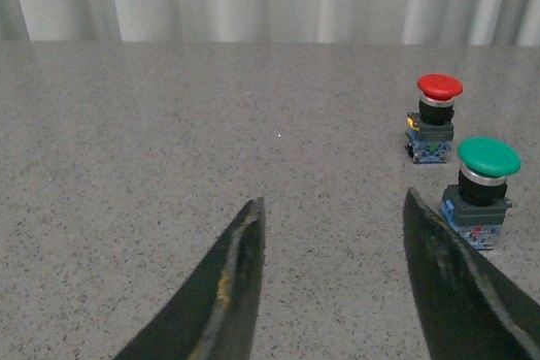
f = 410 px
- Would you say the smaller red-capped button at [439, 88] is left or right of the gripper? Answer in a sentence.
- To line up with the smaller red-capped button at [439, 88], the gripper must shift right.
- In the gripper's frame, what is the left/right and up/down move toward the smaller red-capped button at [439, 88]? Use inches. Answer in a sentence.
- The gripper should go 4.6 in to the right and 3.2 in down.
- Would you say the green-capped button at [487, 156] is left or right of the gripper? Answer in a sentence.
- To line up with the green-capped button at [487, 156], the gripper must shift right.
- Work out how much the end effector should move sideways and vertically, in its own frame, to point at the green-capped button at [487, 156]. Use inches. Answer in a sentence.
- Move the gripper 4.6 in to the right and 3.2 in down.
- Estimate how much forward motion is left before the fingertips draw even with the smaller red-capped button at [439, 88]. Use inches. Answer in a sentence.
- The along-axis distance from the fingertips to the smaller red-capped button at [439, 88] works out to 9.2 in.
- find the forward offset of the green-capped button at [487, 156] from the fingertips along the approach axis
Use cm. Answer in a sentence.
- To be level with the green-capped button at [487, 156], the gripper must still advance 13.4 cm.
